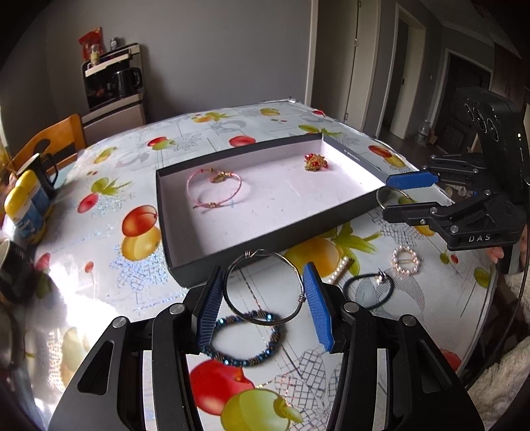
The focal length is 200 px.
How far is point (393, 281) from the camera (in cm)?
18.4
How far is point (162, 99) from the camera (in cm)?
107.4
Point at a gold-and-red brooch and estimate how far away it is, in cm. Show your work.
Pixel: (316, 162)
Edge pixels: (304, 162), (327, 162)
Span in the image = 327 − 304 = 23 px
Real span ≈ 3.8 cm
Distance from the camera = focal length × real span / span in the image = 200 × 3.8 / 23 = 33.0 cm
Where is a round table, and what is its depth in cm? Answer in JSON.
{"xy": [109, 212], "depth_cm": 25.0}
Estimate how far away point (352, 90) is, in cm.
190.0
